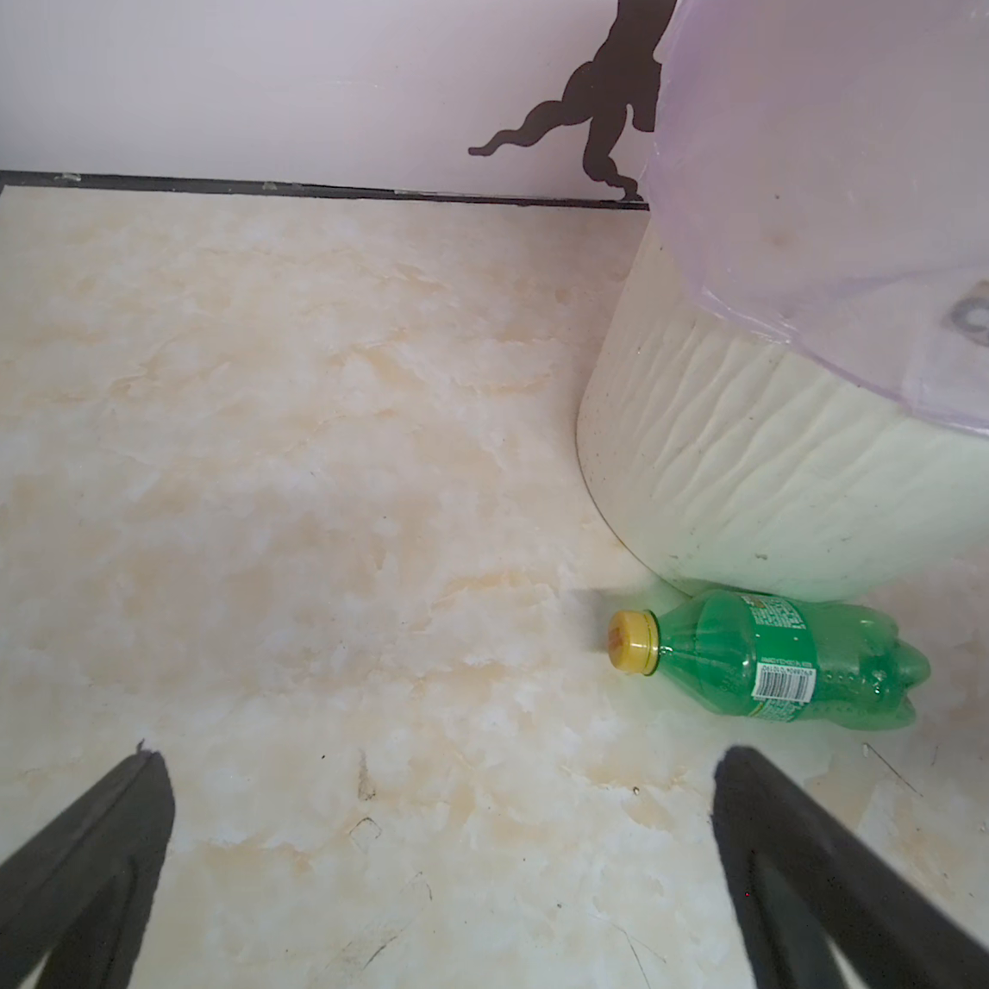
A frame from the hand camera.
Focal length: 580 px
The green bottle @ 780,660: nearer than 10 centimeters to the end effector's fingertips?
no
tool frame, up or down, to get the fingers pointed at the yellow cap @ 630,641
down
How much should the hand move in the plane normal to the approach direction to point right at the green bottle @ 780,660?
right 17.6 centimeters, down 12.9 centimeters
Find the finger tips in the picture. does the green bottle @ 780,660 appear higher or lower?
higher
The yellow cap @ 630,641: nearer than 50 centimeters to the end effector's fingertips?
yes
